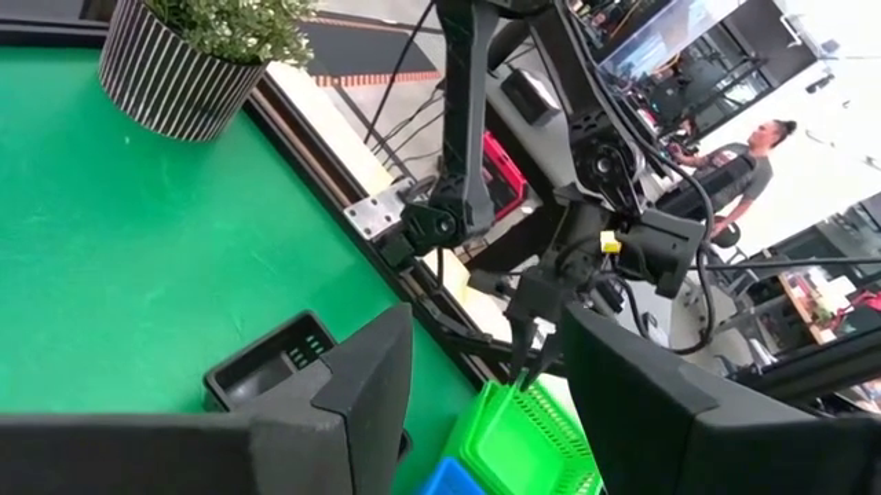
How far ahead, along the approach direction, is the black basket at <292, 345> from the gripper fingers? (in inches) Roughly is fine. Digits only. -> 10
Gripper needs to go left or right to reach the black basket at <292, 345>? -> left
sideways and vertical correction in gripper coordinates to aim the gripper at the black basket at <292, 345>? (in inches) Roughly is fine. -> left: 6, then down: 6
